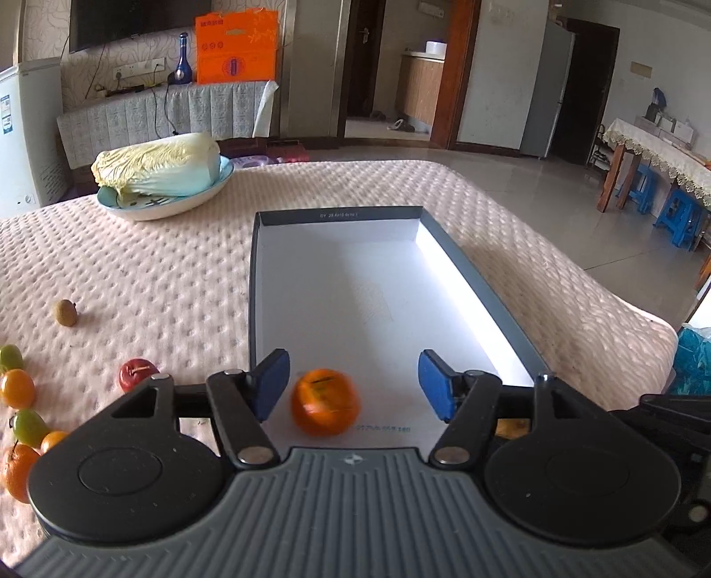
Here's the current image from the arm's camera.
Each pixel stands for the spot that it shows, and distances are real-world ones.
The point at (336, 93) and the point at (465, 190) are 176.3 centimeters apart.
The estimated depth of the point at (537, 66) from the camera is 217.5 centimeters.
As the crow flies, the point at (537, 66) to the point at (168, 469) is 332.0 centimeters.
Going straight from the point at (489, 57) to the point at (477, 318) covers 268.7 centimeters.
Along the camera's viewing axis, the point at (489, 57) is 202.5 centimeters out.
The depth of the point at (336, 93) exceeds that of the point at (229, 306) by 164.2 centimeters.
